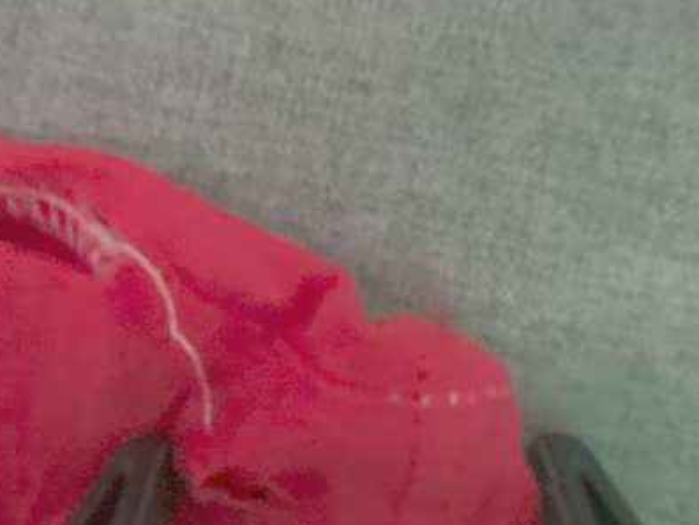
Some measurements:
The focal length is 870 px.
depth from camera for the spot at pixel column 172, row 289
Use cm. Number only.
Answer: 10
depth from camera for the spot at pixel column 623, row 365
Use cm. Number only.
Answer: 10
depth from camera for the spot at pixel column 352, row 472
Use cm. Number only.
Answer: 9
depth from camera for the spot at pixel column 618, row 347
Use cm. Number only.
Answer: 10
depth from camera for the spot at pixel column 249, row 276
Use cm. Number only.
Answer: 9
